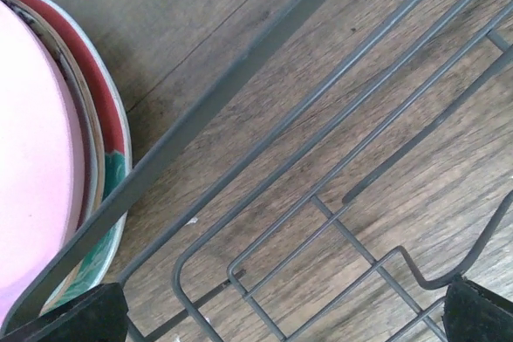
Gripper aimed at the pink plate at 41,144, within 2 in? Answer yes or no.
No.
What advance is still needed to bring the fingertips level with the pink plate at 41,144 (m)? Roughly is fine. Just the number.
0.10
